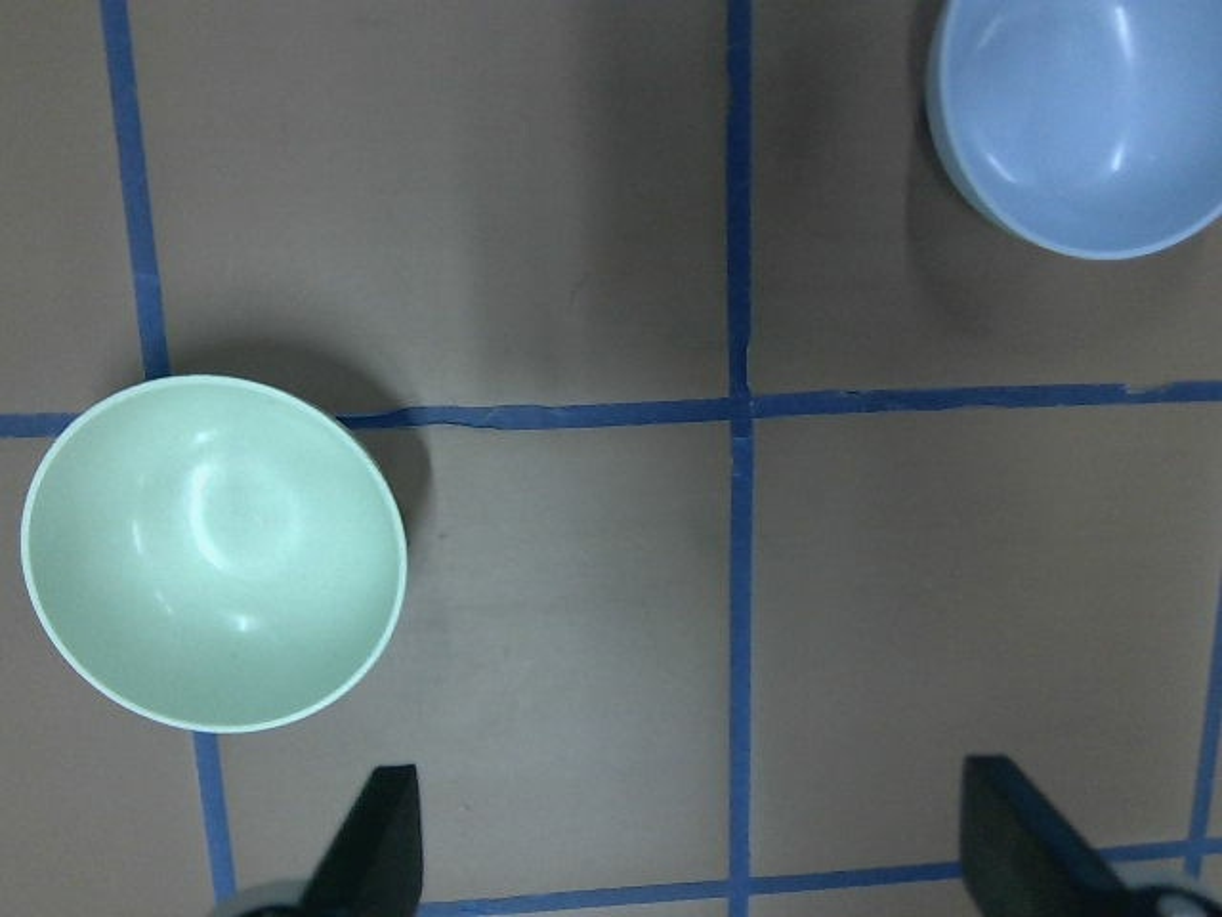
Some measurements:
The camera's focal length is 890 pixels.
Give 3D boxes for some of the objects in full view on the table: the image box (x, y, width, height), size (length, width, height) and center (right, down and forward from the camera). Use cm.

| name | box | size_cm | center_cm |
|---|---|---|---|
| light green bowl | [21, 376, 386, 356] | [13.4, 12.5, 5.3] | [-15.0, 3.6, 35.4] |

